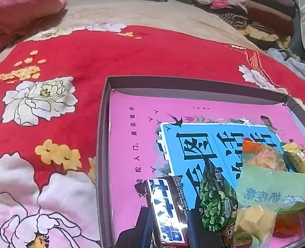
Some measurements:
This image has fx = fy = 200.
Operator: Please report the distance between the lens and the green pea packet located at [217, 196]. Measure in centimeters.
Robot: 11.5 cm.
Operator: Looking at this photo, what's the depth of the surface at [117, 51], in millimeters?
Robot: 383 mm.
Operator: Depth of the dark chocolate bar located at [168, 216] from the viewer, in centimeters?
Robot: 13.3 cm.
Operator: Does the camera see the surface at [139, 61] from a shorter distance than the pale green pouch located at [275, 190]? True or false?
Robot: False.
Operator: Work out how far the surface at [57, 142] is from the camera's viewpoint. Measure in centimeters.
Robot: 17.0 cm.
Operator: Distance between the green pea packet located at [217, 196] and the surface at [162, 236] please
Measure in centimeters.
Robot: 4.7 cm.
